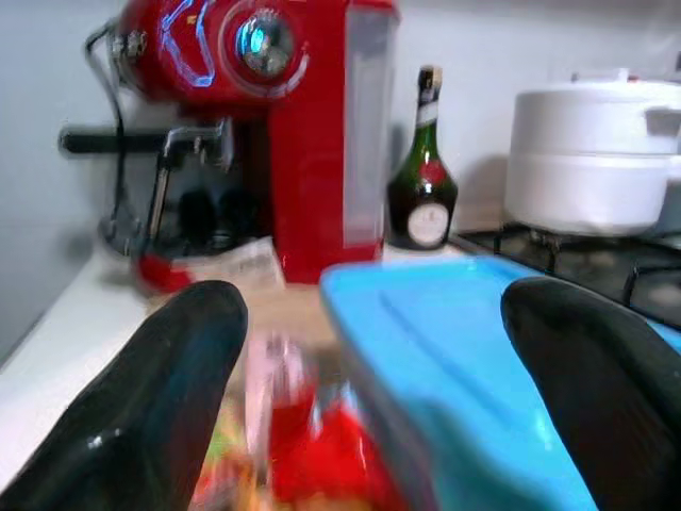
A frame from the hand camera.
Pick the nearer of pixel [278, 447] and pixel [78, 355]. Format: JSON
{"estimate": "pixel [278, 447]"}
how far away is pixel [138, 348] from the camera in this shot
(Unit: mm) Roughly is fine. Format: JSON
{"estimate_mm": 66}
Please report the distance between the lens and pixel [194, 138]. (Unit: mm) Roughly is fine. Format: JSON
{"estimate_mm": 409}
How long would a straight line from pixel [602, 167] to pixel [78, 355] be? (Unit: mm) Roughly is fine. Format: JSON
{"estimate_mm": 565}
From where this photo was taken, how far away is pixel [180, 362]? (Unit: mm) Roughly is fine. Format: JSON
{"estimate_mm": 66}
Pixel [602, 167] is how far from the camera? (Unit: mm) Roughly is fine. Format: JSON
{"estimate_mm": 502}
I'd like the distance from the camera to pixel [292, 79]. (Unit: mm) Roughly is fine. Format: JSON
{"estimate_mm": 380}
